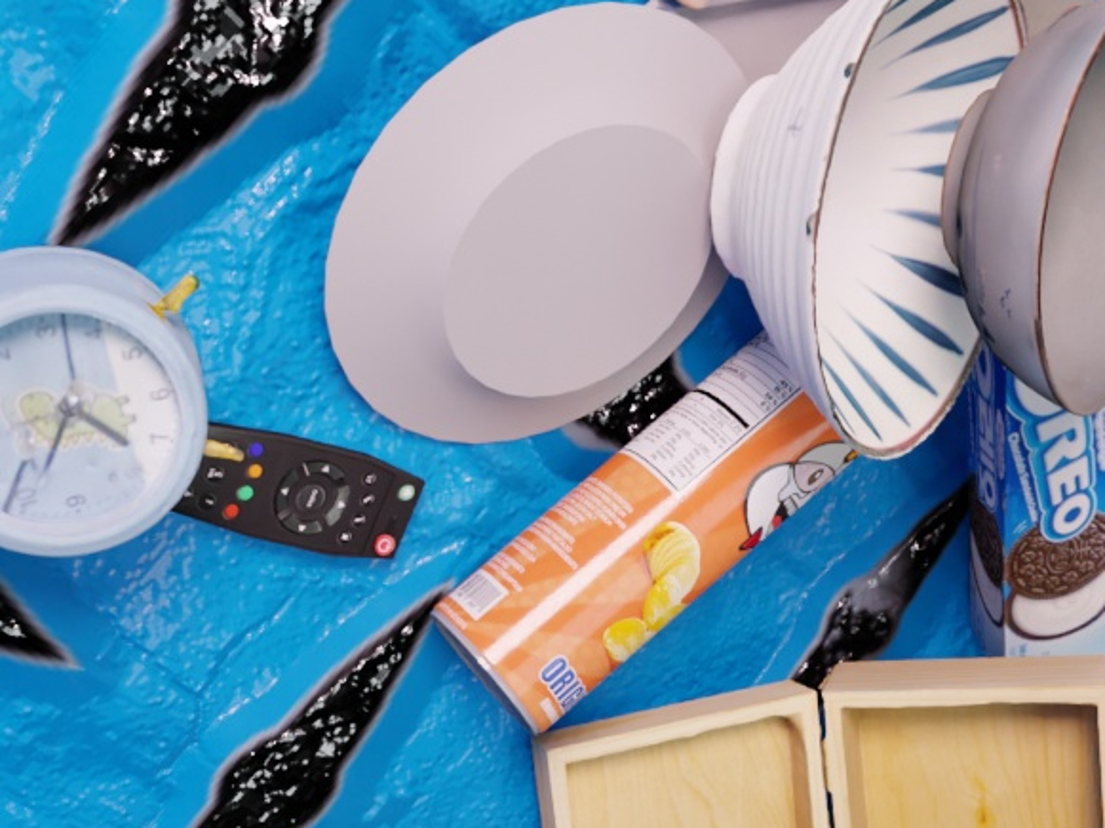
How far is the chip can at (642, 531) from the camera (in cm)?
67.6
